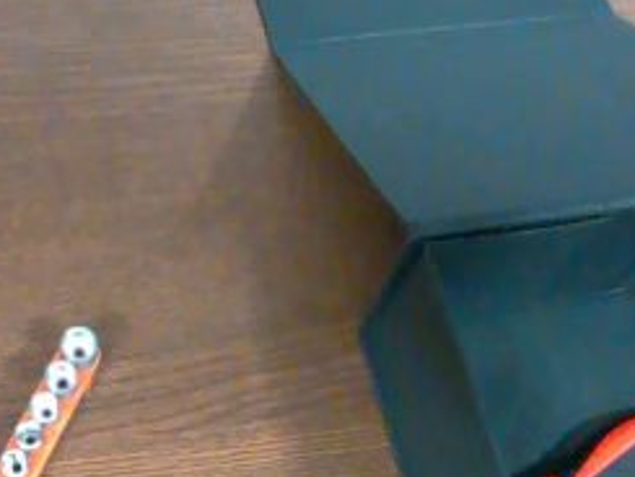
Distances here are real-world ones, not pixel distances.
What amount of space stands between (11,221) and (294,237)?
0.133 meters

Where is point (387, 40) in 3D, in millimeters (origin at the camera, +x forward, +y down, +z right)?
(479, -106, 35)

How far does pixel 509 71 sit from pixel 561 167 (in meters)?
0.100

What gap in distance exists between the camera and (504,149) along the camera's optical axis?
0.378m

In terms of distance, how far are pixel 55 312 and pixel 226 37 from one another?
18.5 centimetres

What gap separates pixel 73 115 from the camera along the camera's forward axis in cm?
41.7

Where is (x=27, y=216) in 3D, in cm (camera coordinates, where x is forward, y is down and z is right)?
(38.2, -1.1, -13.6)

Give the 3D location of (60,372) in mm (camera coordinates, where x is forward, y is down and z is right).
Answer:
(328, 54, -104)

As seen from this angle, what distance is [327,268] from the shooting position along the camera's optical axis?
15.79 inches

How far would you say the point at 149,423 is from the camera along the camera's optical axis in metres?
0.344

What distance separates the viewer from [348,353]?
381 mm

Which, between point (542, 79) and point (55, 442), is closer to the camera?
point (55, 442)

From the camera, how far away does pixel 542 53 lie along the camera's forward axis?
0.472 meters

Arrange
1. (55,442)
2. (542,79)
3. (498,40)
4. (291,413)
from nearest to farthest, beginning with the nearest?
(55,442) < (291,413) < (542,79) < (498,40)

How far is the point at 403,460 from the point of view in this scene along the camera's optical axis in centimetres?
35.5

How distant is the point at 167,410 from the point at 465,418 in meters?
0.124

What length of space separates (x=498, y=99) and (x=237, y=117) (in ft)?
0.411

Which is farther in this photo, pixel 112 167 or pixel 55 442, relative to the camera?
pixel 112 167

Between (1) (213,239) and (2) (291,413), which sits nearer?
(2) (291,413)

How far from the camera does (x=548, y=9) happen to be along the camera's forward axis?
518 millimetres

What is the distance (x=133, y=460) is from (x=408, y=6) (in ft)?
0.987

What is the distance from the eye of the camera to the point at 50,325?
357 mm

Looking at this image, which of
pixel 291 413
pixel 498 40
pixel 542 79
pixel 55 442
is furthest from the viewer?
pixel 498 40
